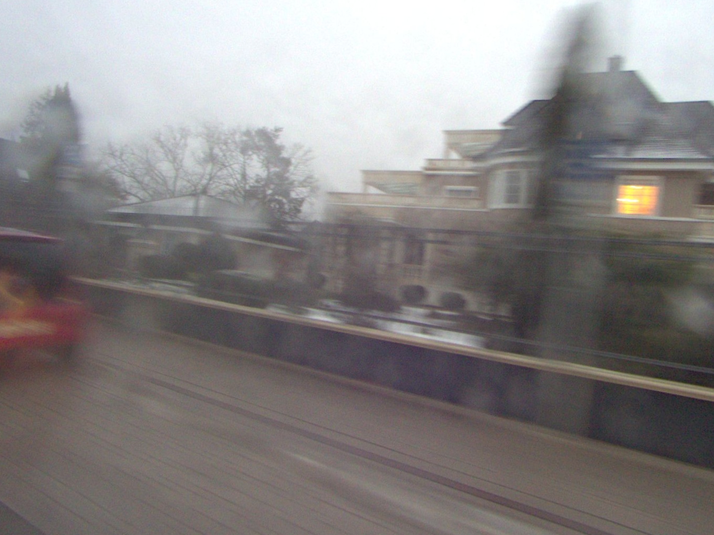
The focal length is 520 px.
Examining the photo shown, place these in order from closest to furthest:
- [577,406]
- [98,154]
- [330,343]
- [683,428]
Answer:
[683,428], [577,406], [330,343], [98,154]

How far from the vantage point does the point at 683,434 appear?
187 inches

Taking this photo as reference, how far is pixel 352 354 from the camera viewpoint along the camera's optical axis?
696cm

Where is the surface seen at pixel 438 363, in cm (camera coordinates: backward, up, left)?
(-625, -113, -99)

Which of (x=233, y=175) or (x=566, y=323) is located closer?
(x=566, y=323)

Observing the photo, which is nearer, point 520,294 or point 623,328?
point 520,294

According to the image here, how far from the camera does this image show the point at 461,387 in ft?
20.0

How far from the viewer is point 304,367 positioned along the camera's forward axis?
7289 millimetres

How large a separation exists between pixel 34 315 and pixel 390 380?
3981 millimetres

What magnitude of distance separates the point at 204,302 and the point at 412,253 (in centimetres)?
380

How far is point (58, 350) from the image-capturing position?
18.5 feet

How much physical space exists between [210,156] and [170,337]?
49.4 metres

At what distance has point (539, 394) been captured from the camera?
18.1 feet

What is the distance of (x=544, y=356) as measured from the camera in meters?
6.64

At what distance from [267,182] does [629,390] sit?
63047 millimetres

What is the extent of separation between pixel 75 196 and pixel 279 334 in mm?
5895

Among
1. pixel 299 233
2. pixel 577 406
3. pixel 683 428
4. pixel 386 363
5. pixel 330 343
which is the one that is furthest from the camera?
pixel 299 233

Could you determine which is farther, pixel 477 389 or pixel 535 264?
pixel 535 264

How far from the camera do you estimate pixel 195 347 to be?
796 centimetres

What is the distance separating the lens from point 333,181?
3153 centimetres

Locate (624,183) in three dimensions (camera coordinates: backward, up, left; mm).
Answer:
(-5073, 801, -2652)

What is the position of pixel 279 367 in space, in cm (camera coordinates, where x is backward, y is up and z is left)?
(-729, -135, 109)

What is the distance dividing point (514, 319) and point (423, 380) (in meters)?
1.50
